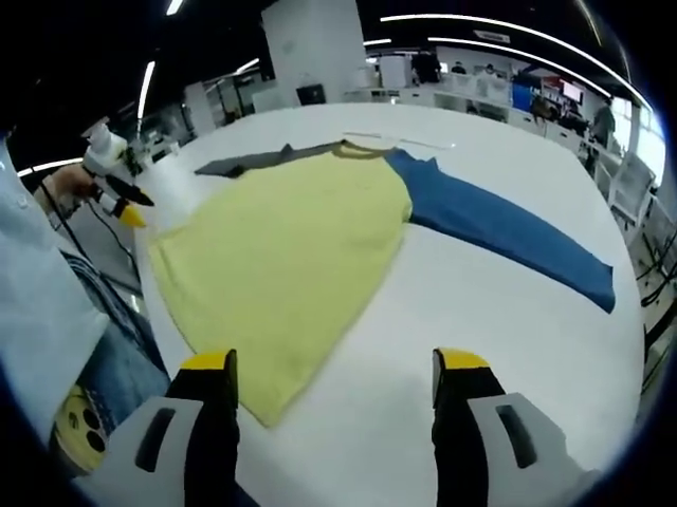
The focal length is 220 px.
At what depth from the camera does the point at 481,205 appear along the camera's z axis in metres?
0.239

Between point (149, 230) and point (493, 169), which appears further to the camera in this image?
point (149, 230)

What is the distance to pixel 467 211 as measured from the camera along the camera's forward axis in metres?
0.233

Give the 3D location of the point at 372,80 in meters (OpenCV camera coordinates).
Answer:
(0.451, -2.049, 2.050)

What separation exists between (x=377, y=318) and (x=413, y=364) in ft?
0.150

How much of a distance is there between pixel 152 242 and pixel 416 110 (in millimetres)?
987

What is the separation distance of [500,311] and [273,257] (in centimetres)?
22.0

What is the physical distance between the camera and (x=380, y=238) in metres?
0.221

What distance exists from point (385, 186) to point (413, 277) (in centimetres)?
15.6

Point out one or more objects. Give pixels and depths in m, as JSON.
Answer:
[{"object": "blue sleeve", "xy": [508, 227], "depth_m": 0.204}, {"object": "dark grey sleeve", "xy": [255, 161], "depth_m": 0.490}]

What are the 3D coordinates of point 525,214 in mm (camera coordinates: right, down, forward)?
(253, -51, 214)

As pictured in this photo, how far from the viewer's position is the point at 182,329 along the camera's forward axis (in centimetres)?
17.5

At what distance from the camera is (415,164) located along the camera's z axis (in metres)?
0.333

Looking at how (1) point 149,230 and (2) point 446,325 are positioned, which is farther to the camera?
(1) point 149,230

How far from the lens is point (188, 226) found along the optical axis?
1.037ft

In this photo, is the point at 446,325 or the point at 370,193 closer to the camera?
the point at 446,325

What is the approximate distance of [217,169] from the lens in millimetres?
520

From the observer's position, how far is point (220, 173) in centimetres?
47.9
